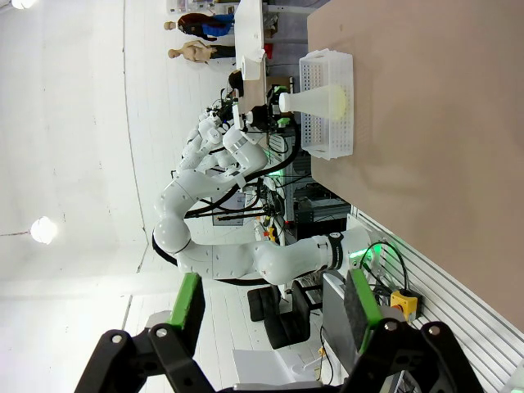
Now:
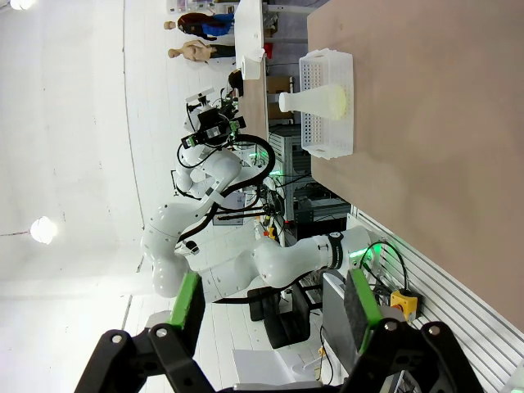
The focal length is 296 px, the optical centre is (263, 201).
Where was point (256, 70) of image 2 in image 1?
[256, 71]
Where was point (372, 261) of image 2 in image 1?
[372, 261]
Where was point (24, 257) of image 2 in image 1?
[24, 257]
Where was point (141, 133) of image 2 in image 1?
[141, 133]
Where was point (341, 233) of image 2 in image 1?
[341, 234]
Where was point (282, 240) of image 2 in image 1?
[282, 240]
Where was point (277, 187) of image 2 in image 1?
[277, 188]
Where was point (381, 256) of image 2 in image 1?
[382, 256]
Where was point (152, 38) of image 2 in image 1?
[152, 38]
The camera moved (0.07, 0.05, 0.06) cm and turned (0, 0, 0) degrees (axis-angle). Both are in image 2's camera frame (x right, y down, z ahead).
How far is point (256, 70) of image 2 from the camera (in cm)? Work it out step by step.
In image 1: (256, 71)
Lens distortion: too large to triangulate
Depth ≈ 166.8 cm
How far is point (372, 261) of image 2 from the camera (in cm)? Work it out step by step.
In image 1: (372, 261)
Lens distortion: too large to triangulate
Depth ≈ 93.2 cm
